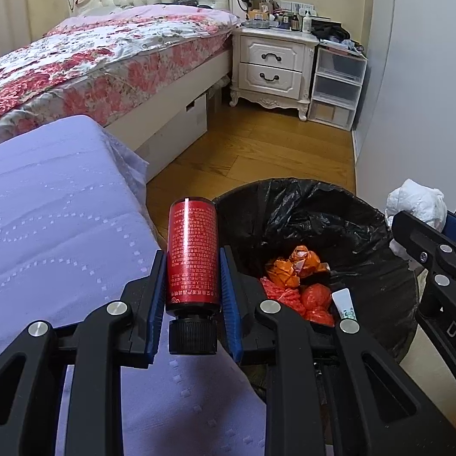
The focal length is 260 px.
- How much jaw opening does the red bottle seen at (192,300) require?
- approximately 2.0 centimeters
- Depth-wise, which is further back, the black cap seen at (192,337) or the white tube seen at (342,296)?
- the white tube
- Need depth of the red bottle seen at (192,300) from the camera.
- approximately 9.5 centimeters
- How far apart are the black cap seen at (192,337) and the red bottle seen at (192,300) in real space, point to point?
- approximately 1.5 centimeters
